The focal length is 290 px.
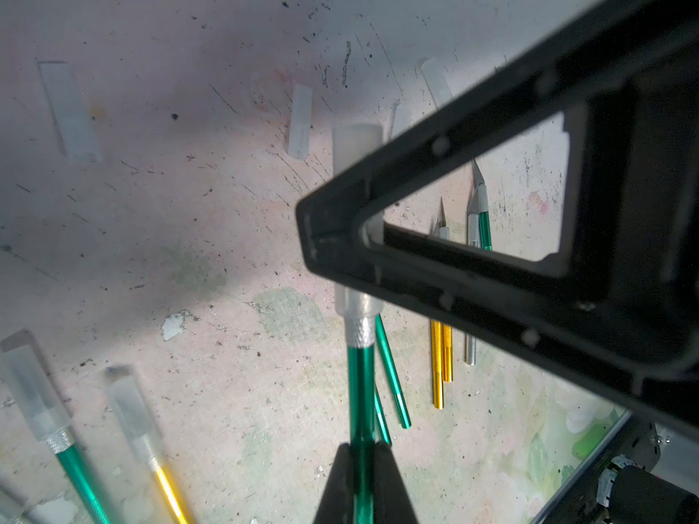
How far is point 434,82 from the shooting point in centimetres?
22.4

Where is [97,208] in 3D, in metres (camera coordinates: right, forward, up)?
(-0.122, 0.151, 0.024)

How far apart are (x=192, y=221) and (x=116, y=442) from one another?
11.3 cm

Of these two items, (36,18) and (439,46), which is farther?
(439,46)

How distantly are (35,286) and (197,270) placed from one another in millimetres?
66

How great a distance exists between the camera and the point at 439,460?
22.5cm

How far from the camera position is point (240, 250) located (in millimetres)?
174

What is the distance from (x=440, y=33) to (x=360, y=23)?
67mm

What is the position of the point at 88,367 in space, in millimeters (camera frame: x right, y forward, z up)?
(-128, 149, -49)

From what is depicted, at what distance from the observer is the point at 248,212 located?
6.91 inches

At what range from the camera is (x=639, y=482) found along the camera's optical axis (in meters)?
0.278

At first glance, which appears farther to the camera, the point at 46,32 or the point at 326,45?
the point at 326,45

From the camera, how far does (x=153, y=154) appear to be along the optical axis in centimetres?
16.0

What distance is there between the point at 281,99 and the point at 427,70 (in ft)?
0.372

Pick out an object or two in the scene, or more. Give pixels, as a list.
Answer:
- green carving knife [361,391]
- translucent protective cap [355,148]

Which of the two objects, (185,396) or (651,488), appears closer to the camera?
(185,396)

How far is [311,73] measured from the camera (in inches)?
7.50

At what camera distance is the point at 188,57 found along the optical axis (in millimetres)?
167
